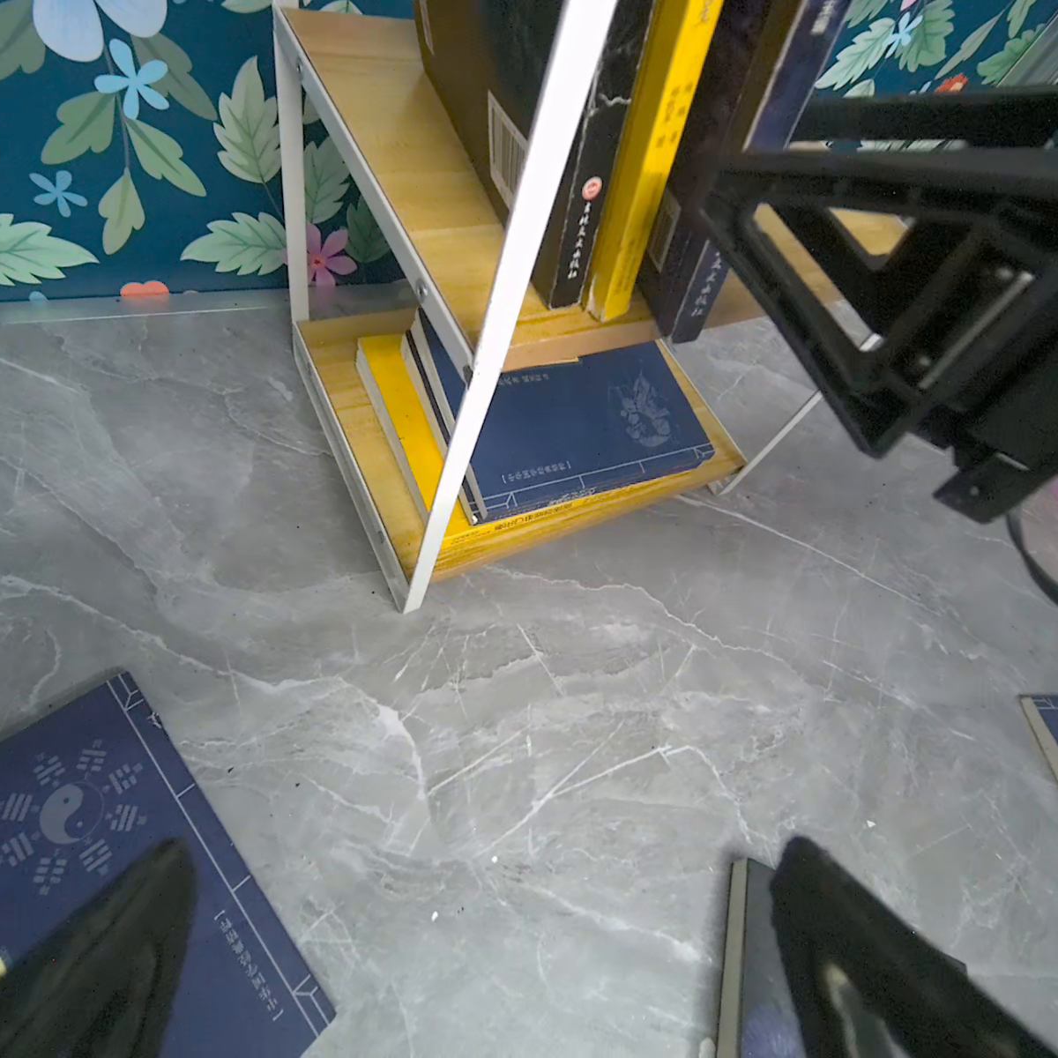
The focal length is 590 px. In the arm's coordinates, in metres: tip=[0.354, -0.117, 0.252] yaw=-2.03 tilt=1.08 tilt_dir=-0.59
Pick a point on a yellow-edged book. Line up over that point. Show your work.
Yellow-edged book: pixel (400, 412)
Going straight down, the gripper lands at: (360, 941)
Error right in the picture ≈ -0.009 m, ignoring height (the point only appears right of the landing spot because of the viewpoint)
Error up in the picture ≈ 0.258 m
Picture right, in the arm's axes = (cos(yaw), sin(yaw)) = (cos(-2.03), sin(-2.03)) = (-0.443, -0.896)
Picture up, in the arm's axes = (-sin(yaw), cos(yaw)) = (0.896, -0.443)
Move = error right × picture right + error up × picture up = -0.009 × (-0.443, -0.896) + 0.258 × (0.896, -0.443) = (0.235, -0.106) m
New position = tip + move = (0.354, -0.117) + (0.235, -0.106) = (0.589, -0.223) m
Distance to move = √(0.235² + (-0.106)²) = 0.258 m
Lined up before the move (within 0.02 m)? 0.258 ≥ 0.02, so no
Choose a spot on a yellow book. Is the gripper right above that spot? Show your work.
Yellow book: pixel (645, 164)
Going straight down, the gripper lands at: (360, 941)
Error right in the picture ≈ 0.040 m
Error up in the picture ≈ 0.164 m
Picture right, in the arm's axes = (cos(yaw), sin(yaw)) = (cos(-2.03), sin(-2.03)) = (-0.443, -0.896)
Picture up, in the arm's axes = (-sin(yaw), cos(yaw)) = (0.896, -0.443)
Move = error right × picture right + error up × picture up = 0.040 × (-0.443, -0.896) + 0.164 × (0.896, -0.443) = (0.129, -0.108) m
New position = tip + move = (0.354, -0.117) + (0.129, -0.108) = (0.483, -0.225) m
Distance to move = √(0.129² + (-0.108)²) = 0.168 m
Lined up (within 0.02 m)? 0.168 ≥ 0.02, so no
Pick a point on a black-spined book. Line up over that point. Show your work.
Black-spined book: pixel (578, 228)
Going straight down, the gripper lands at: (360, 941)
Error right in the picture ≈ 0.029 m
Error up in the picture ≈ 0.168 m
Picture right, in the arm's axes = (cos(yaw), sin(yaw)) = (cos(-2.03), sin(-2.03)) = (-0.443, -0.896)
Picture up, in the arm's axes = (-sin(yaw), cos(yaw)) = (0.896, -0.443)
Move = error right × picture right + error up × picture up = 0.029 × (-0.443, -0.896) + 0.168 × (0.896, -0.443) = (0.138, -0.100) m
New position = tip + move = (0.354, -0.117) + (0.138, -0.100) = (0.492, -0.217) m
Distance to move = √(0.138² + (-0.100)²) = 0.170 m
Lined up before the move (within 0.02 m)? 0.170 ≥ 0.02, so no
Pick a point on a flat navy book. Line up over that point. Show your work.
Flat navy book: pixel (581, 420)
Going straight down, the gripper lands at: (360, 941)
Error right in the picture ≈ 0.105 m
Error up in the picture ≈ 0.262 m
Picture right, in the arm's axes = (cos(yaw), sin(yaw)) = (cos(-2.03), sin(-2.03)) = (-0.443, -0.896)
Picture up, in the arm's axes = (-sin(yaw), cos(yaw)) = (0.896, -0.443)
Move = error right × picture right + error up × picture up = 0.105 × (-0.443, -0.896) + 0.262 × (0.896, -0.443) = (0.188, -0.210) m
New position = tip + move = (0.354, -0.117) + (0.188, -0.210) = (0.542, -0.327) m
Distance to move = √(0.188² + (-0.210)²) = 0.282 m
Lined up before the move (within 0.02 m)? 0.282 ≥ 0.02, so no
